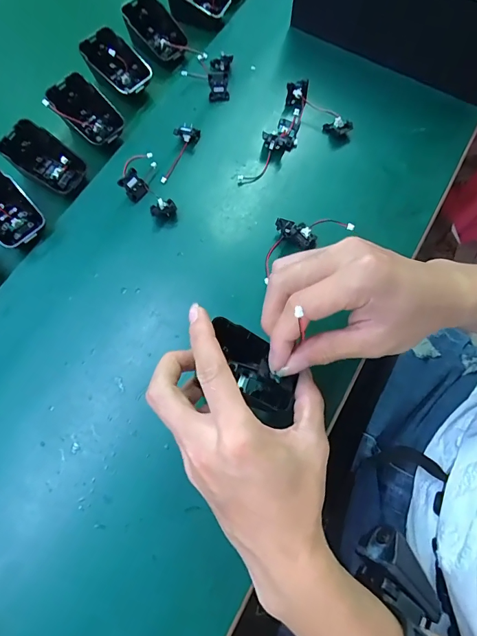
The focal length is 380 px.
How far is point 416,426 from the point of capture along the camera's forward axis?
40.4 centimetres

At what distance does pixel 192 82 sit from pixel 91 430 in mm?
370

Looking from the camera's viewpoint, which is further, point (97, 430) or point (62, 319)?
point (62, 319)

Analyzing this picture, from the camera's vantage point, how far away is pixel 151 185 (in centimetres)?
36.9

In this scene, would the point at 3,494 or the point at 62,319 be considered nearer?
the point at 3,494

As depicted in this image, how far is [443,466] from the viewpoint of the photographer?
1.156 feet

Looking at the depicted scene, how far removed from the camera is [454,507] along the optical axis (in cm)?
31.4

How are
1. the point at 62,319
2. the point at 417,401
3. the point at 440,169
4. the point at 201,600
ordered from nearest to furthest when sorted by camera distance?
1. the point at 201,600
2. the point at 62,319
3. the point at 440,169
4. the point at 417,401

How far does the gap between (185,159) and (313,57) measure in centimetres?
19.6

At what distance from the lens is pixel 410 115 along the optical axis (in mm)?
388

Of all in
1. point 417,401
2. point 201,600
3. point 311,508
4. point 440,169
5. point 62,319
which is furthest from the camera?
point 417,401

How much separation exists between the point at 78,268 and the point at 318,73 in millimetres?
322

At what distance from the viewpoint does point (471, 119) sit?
389 millimetres

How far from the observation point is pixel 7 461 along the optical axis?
0.951 ft

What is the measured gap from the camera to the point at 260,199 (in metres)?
0.369

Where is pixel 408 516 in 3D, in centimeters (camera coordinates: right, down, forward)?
(15.7, 18.3, 35.5)

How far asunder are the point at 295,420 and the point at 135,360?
0.142 m

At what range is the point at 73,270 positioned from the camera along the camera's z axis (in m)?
0.340

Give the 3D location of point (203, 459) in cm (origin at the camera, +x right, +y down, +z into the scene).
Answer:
(-2.0, 7.8, 21.2)

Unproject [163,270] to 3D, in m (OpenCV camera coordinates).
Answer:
(-0.066, -0.042, 0.339)

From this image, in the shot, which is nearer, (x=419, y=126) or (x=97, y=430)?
(x=97, y=430)

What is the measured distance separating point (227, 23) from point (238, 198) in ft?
0.835

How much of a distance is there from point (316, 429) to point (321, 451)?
0.54 inches
